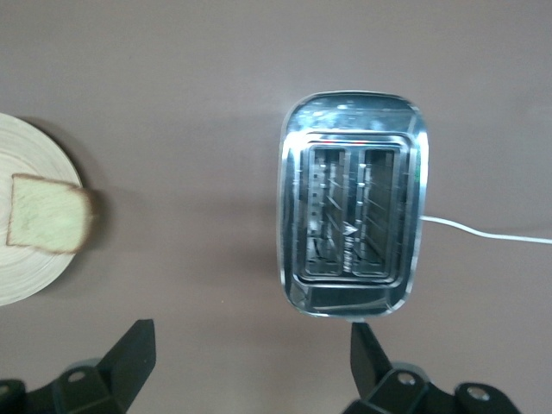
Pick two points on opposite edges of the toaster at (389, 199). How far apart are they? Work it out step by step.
Real span ≈ 20.4 cm
Endpoints: (342, 91), (416, 262)
Span in the image = √((416 − 342)² + (262 − 91)²) = 186 px
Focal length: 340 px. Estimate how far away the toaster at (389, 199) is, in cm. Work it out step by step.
Distance from the camera = focal length × real span / span in the image = 340 × 20.4 / 186 = 37.3 cm
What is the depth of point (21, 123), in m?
0.497
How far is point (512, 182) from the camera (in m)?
0.528
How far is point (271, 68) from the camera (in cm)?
50.7
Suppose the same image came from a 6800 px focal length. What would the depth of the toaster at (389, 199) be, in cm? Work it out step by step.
Distance from the camera = focal length × real span / span in the image = 6800 × 20.4 / 186 = 745.8 cm
